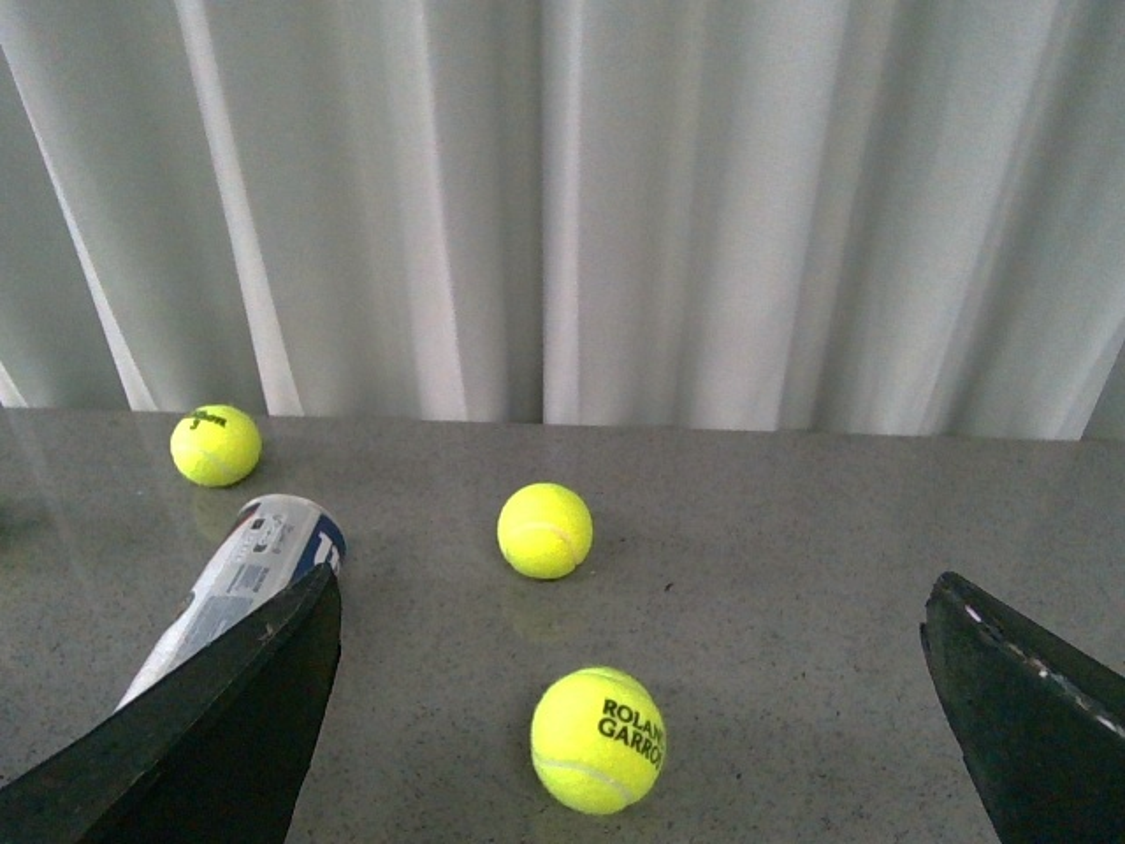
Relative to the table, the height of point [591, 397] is 33 millimeters.
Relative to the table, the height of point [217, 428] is 60 millimeters.
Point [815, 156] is 264 millimeters above the table.
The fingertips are 277 millimeters off the table.
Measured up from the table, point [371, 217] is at 198 millimeters.
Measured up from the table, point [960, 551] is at 0 millimeters.
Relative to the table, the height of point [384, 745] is 0 millimeters.
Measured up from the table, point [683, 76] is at 318 millimeters.
